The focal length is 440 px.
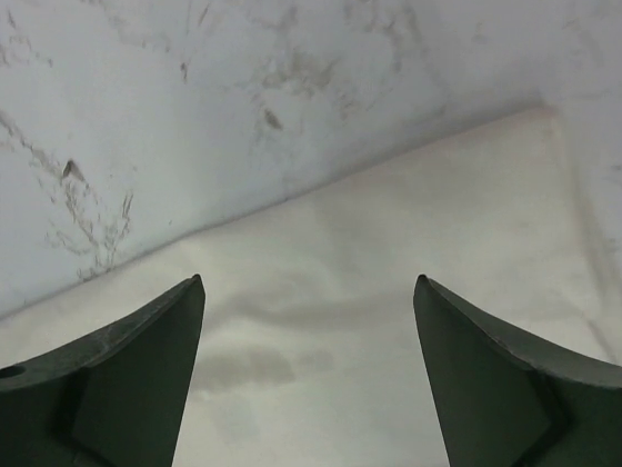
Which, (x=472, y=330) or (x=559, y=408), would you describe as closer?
(x=559, y=408)

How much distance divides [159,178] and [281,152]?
0.074 m

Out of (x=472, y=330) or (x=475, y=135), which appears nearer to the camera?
(x=472, y=330)

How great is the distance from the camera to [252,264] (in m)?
0.242

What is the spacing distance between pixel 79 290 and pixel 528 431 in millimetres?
275

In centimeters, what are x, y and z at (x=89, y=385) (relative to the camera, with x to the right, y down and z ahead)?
(-3.8, 2.6, 7.4)

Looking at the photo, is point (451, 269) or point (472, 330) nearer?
point (472, 330)

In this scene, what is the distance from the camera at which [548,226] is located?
0.201 m

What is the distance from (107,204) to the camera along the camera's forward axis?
0.845ft

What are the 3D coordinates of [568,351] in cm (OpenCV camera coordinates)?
(5.1, 2.3, 8.5)

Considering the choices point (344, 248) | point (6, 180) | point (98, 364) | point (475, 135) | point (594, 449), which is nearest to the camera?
point (594, 449)

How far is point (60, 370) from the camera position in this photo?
76 millimetres

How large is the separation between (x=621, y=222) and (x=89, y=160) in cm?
28.0

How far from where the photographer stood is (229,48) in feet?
0.721

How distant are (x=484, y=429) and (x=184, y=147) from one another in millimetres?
201

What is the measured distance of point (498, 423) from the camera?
8.3 centimetres

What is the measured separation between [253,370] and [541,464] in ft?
0.676

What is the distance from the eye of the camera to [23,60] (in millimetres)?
251

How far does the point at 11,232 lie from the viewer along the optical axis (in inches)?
11.04

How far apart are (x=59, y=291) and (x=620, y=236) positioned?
318mm

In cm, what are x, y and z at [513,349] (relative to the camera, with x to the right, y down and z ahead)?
(4.0, 2.3, 8.5)

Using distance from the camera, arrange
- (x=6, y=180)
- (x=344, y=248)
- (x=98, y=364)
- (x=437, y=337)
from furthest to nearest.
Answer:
(x=6, y=180)
(x=344, y=248)
(x=437, y=337)
(x=98, y=364)

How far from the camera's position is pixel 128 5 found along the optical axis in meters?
0.228
